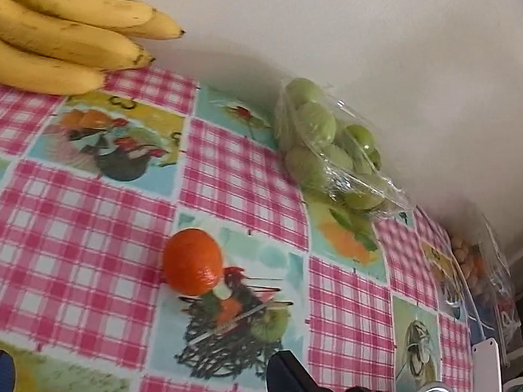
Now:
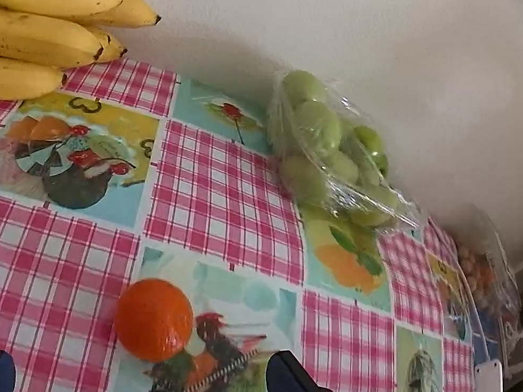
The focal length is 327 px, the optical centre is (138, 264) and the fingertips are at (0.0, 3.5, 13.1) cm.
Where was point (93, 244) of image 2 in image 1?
[138, 208]
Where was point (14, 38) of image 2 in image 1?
[67, 42]
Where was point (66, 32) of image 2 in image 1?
[111, 40]
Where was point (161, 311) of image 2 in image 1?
[200, 251]
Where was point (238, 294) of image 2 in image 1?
[255, 254]
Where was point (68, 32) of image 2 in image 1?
[112, 40]
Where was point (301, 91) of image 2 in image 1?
[303, 95]
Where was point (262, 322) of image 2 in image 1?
[276, 278]
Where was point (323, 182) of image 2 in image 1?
[322, 169]
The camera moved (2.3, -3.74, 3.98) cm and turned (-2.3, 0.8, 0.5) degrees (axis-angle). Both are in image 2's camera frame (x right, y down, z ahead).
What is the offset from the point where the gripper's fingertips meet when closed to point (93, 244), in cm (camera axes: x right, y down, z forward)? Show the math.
Same point in image 1: (138, 208)
Lens distortion: small
Corrected for the turn = (138, 208) rotated by (2.3, -0.8, -0.5) degrees = (133, 194)
Disparity in y = 194 - 244 = -50 px
Pixels from centre = 194 - 264 = -70 px
Depth = (focal length * move down - pixels from centre * move ahead) / disparity = (327 * (-3.74) - (-70) * 3.98) / (-50) = (-1222.98 - (-278.6)) / (-50) = -944.38 / (-50) = 18.9 cm
Right of the camera = (x - centre x) * depth / focal length = (93 - 138) * 18.9 / 327 = -2.6 cm
Down from the camera = (y - centre y) * depth / focal length = (244 - 264) * 18.9 / 327 = -1.2 cm
From the fingertips = (right, down, depth) - fingertips = (-2.6, -1.2, 18.9) - (0.0, 3.5, 13.1) = (-2.6, -4.7, 5.8) cm
Would closing now pinch that exact spot? no
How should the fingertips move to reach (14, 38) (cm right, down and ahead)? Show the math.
Same point in image 1: (67, 42)
Lens distortion: too large to triangulate
Depth by eye ≈ 18.1 cm
Right of the camera ≈ -8.9 cm
Down from the camera ≈ -16.2 cm
From the fingertips = (right, down, depth) - fingertips = (-8.9, -16.2, 18.1) - (0.0, 3.5, 13.1) = (-8.9, -19.7, 5.0) cm
Would closing now pinch that exact spot? no
